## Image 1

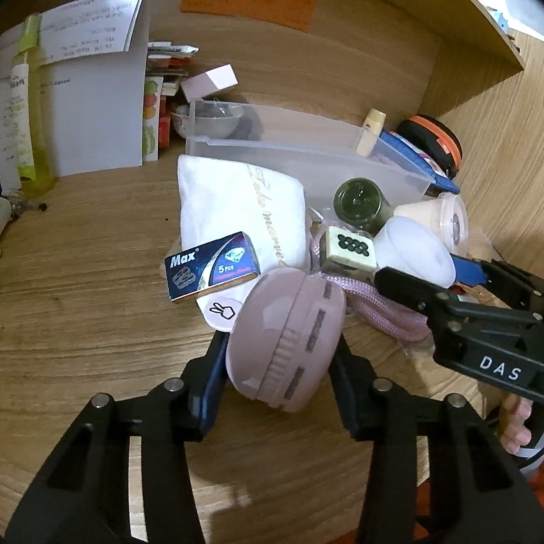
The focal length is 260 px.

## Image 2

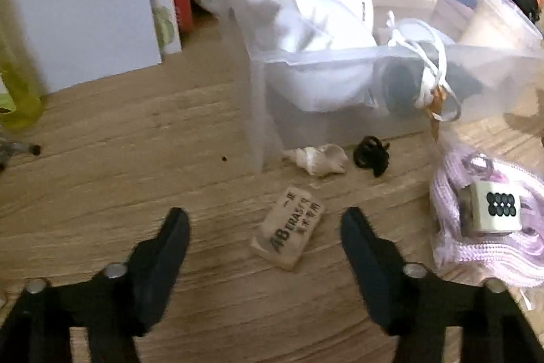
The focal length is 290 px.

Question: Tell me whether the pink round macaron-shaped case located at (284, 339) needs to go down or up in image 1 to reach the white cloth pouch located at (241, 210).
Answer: up

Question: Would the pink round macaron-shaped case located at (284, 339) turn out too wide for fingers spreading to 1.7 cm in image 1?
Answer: yes

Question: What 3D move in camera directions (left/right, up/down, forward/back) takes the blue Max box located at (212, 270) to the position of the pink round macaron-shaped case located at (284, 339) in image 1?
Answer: right: 3.6 cm / down: 2.4 cm / back: 4.3 cm

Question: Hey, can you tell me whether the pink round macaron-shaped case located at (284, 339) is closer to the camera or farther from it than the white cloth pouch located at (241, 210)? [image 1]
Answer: closer

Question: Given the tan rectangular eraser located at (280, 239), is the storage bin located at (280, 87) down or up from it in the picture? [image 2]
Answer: up

